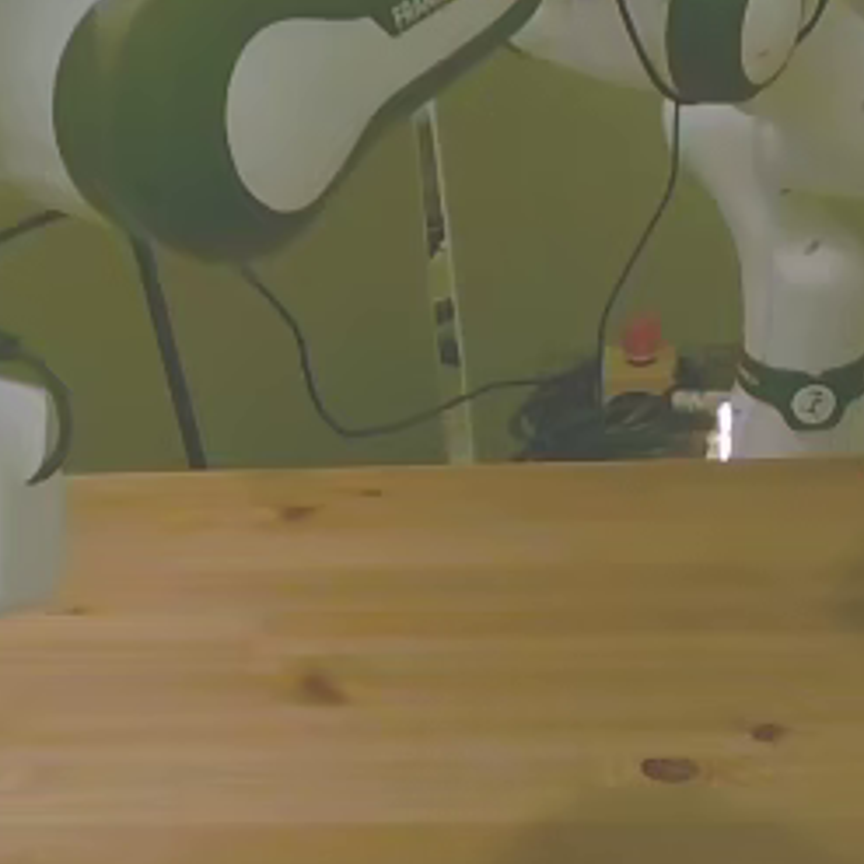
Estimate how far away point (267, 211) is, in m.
0.451
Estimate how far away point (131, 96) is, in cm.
42.0
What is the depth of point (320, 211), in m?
0.475
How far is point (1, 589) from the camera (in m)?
0.438
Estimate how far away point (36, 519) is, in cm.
44.7
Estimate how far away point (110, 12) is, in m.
0.428
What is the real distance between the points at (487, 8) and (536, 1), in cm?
4.6
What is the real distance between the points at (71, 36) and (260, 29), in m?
0.062
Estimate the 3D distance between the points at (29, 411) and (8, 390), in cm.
1.0
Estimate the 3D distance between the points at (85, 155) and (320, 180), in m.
0.075
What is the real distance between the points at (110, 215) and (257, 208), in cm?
5.8
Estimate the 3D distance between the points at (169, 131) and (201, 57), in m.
0.024
